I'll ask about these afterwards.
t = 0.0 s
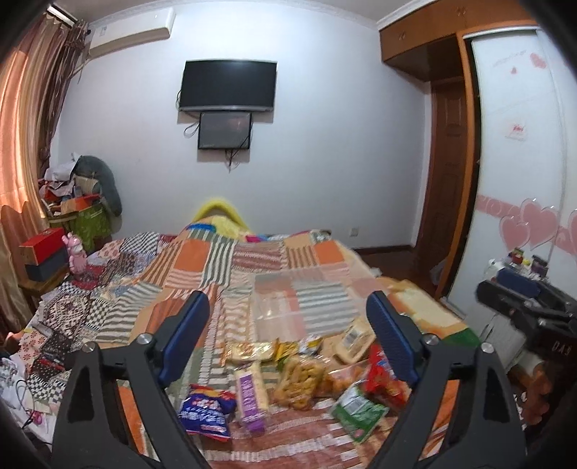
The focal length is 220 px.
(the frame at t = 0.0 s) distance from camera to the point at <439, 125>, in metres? 1.72 metres.
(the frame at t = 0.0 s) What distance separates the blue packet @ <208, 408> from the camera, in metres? 0.20 metres.
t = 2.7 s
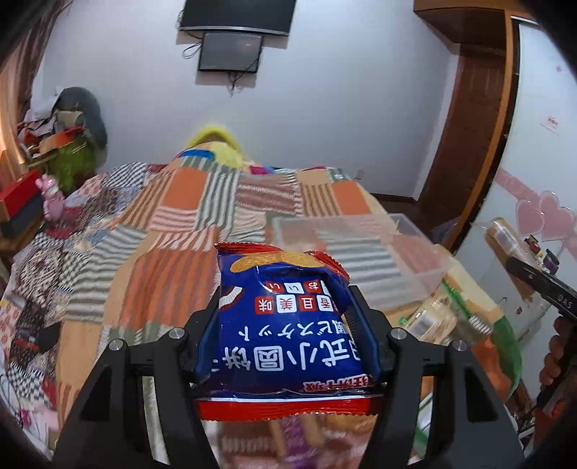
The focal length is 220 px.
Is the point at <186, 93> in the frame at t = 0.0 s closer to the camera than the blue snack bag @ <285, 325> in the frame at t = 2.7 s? No.
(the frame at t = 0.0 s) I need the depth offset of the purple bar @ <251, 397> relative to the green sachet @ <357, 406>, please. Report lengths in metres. 0.04 metres.
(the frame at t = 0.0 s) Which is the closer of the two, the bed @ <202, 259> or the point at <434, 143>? The bed @ <202, 259>.
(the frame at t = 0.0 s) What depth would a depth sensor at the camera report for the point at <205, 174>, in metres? 1.58 metres.
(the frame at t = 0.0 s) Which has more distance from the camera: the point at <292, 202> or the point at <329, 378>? The point at <292, 202>.
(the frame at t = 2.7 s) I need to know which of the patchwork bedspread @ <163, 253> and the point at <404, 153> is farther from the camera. The point at <404, 153>.
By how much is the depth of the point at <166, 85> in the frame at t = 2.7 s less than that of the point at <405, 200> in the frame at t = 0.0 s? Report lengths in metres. 1.08 metres.
